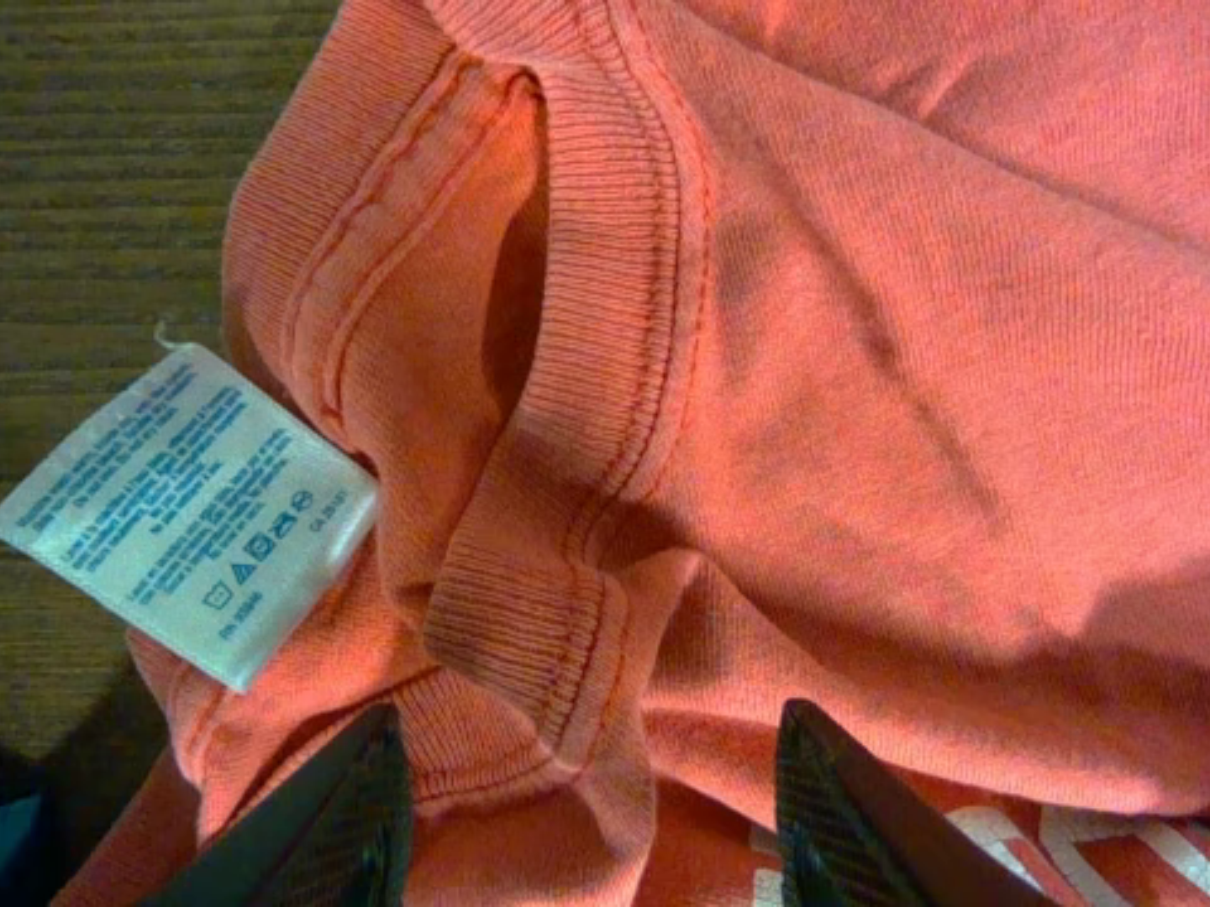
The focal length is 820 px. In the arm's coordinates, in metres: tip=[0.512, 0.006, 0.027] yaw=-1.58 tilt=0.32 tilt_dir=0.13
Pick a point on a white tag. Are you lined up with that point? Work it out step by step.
White tag: at (195, 507)
Spot straight below the gripper: (592, 721)
Error right in the picture ≈ -0.049 m
Error up in the picture ≈ 0.026 m
Picture right, in the arm's axes = (cos(yaw), sin(yaw)) = (cos(-1.58), sin(-1.58)) = (-0.009, -1.000)
Picture up, in the arm's axes = (-sin(yaw), cos(yaw)) = (1.000, -0.009)
Move = error right × picture right + error up × picture up = -0.049 × (-0.009, -1.000) + 0.026 × (1.000, -0.009) = (0.026, 0.049) m
Goal = tip + move = (0.512, 0.006) + (0.026, 0.049) = (0.538, 0.055) m
Length of the move = √(0.026² + 0.049²) = 0.055 m
Lined up (within 0.02 m)? 0.055 ≥ 0.02, so no
